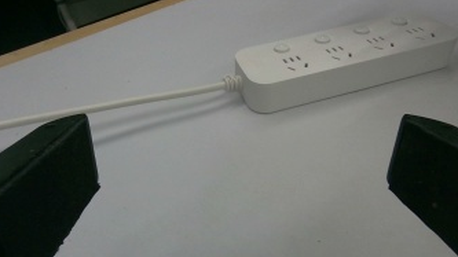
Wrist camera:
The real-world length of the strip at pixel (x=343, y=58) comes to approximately 20 centimeters.
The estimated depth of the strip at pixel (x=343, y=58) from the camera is 26 centimeters.
